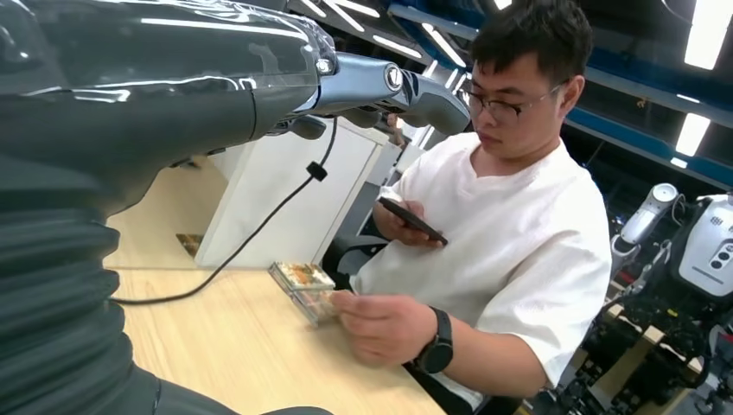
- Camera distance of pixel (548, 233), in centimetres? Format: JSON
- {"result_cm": 56.3}
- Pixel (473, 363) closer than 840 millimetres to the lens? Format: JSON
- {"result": true}
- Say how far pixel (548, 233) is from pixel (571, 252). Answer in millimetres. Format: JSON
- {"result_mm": 42}
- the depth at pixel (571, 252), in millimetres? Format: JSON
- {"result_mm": 536}
